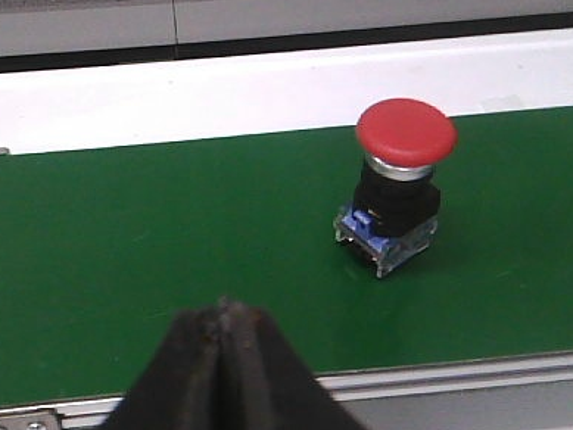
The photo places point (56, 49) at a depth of 53.4 cm.
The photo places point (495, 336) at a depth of 31.8 cm.
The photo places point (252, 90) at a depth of 52.6 cm.
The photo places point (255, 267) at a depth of 33.8 cm.
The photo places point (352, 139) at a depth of 39.8 cm.
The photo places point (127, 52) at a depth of 54.7 cm.
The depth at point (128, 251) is 34.1 cm.
